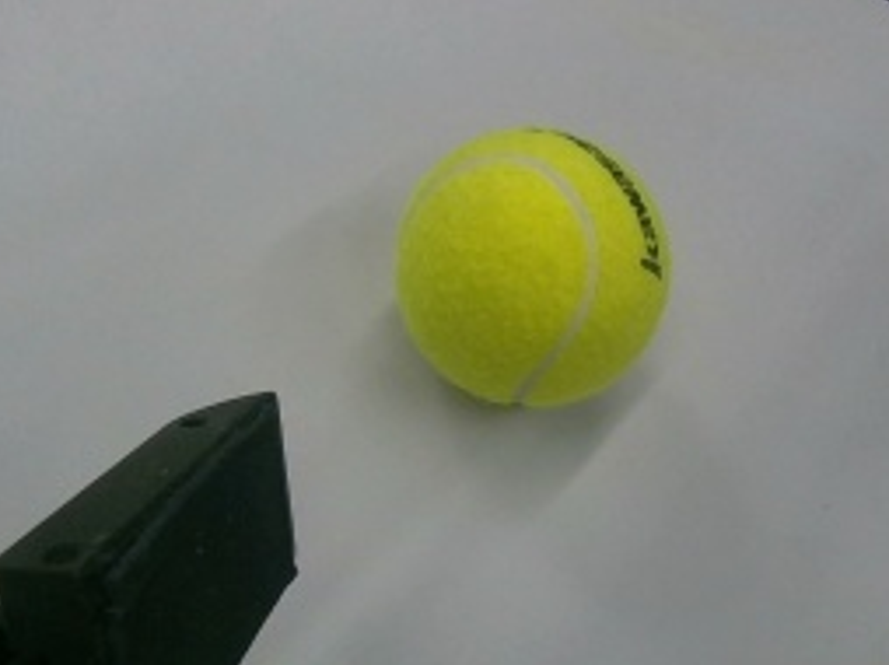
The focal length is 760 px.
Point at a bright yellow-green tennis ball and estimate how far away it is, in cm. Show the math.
Location: (533, 250)
Endpoints: (533, 131), (533, 404)
Size in pixels = 404 - 131 = 273 px
Real size: about 6.1 cm
Distance = focal length * real size / size in pixels = 760 * 6.1 / 273 = 17.0 cm
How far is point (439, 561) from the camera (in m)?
0.185
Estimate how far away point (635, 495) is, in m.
0.209
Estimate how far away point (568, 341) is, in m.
0.164
